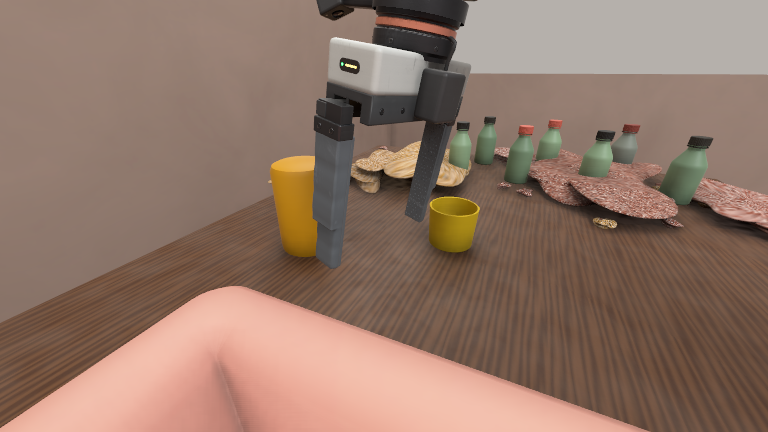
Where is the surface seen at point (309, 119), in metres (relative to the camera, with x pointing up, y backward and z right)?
(0.423, -1.255, -0.326)

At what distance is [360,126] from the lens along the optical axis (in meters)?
1.690

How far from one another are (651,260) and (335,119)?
472mm

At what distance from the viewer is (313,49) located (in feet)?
3.931

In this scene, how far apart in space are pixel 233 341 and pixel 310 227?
28.8 centimetres

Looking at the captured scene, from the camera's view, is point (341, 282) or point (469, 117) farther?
point (469, 117)

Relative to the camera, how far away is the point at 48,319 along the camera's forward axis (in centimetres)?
29.4

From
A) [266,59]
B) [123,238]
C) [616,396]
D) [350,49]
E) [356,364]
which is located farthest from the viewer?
[266,59]

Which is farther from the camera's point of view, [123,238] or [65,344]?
[123,238]

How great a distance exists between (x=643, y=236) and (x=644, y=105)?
155.3 cm

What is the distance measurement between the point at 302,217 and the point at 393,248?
0.137 m

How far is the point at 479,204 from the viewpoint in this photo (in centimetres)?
57.0

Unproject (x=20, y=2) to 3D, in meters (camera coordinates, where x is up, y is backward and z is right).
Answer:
(0.369, -0.496, -0.629)

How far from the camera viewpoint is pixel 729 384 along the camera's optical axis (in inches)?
9.33

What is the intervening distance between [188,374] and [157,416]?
1.2cm

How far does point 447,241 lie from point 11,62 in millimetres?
803

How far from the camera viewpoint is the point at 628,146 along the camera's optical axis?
2.225 ft

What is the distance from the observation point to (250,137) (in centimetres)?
98.6

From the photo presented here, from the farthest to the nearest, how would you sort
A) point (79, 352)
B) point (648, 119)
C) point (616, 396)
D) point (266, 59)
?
point (648, 119), point (266, 59), point (79, 352), point (616, 396)

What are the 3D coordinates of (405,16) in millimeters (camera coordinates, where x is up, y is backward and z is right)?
(134, -192, 14)

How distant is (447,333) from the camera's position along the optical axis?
11.10 inches

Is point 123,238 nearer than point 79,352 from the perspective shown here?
No

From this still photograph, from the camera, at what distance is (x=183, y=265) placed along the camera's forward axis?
379 mm
